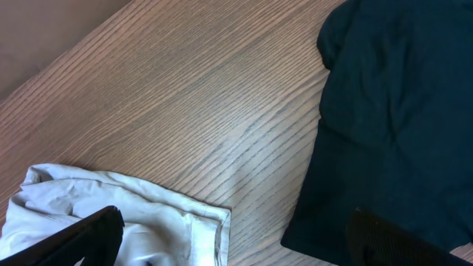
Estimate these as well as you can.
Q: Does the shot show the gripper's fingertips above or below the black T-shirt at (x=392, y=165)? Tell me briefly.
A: The gripper's fingertips appear below the black T-shirt at (x=392, y=165) in the shot.
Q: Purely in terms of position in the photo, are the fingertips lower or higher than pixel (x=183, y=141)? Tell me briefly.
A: In the photo, the fingertips appear lower than pixel (x=183, y=141).
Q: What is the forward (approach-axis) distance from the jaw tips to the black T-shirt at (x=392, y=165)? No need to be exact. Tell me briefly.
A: About 6 inches, forward only.
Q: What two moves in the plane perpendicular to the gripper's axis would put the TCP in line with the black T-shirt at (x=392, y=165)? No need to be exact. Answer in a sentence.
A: Shift 7 inches to the right and 3 inches down.
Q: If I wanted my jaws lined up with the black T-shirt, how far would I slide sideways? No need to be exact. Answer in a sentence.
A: That's 7 inches to the right.
